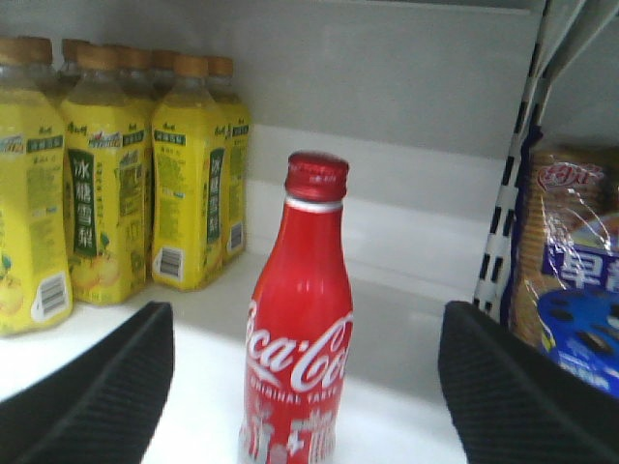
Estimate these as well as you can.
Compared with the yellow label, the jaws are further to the right in the image.
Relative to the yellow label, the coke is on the right in the image.
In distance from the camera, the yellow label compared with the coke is farther.
